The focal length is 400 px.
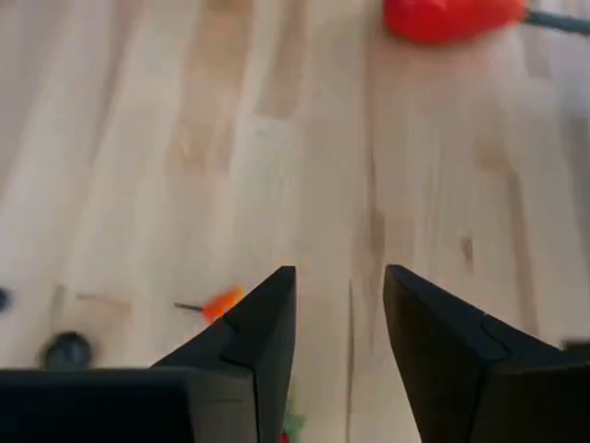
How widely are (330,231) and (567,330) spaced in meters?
0.174

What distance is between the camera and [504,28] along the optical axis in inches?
13.63

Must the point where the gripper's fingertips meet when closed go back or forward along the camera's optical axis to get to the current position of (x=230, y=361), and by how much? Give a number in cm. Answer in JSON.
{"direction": "back", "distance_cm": 5.0}

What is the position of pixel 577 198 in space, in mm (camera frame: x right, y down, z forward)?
(217, -17, 297)

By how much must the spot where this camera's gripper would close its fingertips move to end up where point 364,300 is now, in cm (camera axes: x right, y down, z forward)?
(3.0, 3.2, 14.5)

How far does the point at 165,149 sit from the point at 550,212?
0.925 ft

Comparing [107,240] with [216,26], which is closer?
[107,240]

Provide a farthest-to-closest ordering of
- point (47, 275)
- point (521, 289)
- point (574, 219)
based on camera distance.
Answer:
point (574, 219)
point (521, 289)
point (47, 275)

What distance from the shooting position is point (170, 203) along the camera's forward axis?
0.854 feet

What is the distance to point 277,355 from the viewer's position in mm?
75

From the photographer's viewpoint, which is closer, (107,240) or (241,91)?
(107,240)

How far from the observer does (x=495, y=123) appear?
31.1 cm

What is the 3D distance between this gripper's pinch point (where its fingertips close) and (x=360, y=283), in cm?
15.2

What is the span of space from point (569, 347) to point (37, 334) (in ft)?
1.068

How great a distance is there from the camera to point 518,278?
0.270 m

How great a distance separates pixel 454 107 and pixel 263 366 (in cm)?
30.3

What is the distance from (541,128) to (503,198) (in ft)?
0.257

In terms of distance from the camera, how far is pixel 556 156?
0.307m

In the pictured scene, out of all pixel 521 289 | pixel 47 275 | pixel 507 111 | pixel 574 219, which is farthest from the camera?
pixel 507 111

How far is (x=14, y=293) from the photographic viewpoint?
9.15 inches

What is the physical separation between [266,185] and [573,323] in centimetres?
23.0

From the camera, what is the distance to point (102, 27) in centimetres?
29.9

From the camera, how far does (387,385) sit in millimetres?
238

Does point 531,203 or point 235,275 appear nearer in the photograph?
point 235,275

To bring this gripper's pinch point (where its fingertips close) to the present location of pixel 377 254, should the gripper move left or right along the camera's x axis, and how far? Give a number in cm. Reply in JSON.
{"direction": "right", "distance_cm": 4.1}

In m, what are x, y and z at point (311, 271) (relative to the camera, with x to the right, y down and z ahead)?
(0.011, 0.032, 0.256)

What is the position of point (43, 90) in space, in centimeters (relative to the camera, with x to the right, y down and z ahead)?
(-17.2, -8.9, 27.7)
